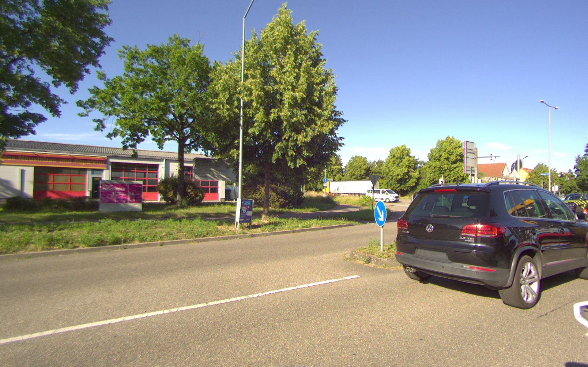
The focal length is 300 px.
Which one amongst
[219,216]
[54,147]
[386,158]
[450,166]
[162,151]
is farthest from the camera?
[386,158]

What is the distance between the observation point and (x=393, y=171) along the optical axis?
67264 millimetres

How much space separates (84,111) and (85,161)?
11.1 m

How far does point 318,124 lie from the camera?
493 inches

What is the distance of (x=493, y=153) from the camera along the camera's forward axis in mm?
36403

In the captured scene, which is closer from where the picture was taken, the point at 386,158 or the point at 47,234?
the point at 47,234

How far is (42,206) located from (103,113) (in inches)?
222

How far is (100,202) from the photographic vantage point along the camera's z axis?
51.9 feet

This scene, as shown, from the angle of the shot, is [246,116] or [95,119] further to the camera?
[95,119]

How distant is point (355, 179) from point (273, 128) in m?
59.4

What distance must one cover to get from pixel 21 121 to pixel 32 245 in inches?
461

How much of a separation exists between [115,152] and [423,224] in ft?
95.5

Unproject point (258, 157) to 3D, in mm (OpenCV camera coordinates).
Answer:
(-1691, -1221, 13566)

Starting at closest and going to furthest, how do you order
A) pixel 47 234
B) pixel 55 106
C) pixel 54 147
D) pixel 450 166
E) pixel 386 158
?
pixel 47 234 < pixel 55 106 < pixel 54 147 < pixel 450 166 < pixel 386 158

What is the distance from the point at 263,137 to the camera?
14.9 meters

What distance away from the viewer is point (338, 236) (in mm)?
10515

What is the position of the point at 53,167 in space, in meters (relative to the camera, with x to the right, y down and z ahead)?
(-20.14, -1.48, 25.01)

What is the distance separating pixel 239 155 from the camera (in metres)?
13.1

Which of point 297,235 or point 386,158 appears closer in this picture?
point 297,235

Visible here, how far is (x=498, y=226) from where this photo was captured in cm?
393

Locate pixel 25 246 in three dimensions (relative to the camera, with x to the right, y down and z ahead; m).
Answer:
(-6.84, 1.46, 7.62)

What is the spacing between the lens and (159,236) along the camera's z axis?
9.63 metres

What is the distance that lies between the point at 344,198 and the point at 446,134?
3468 centimetres
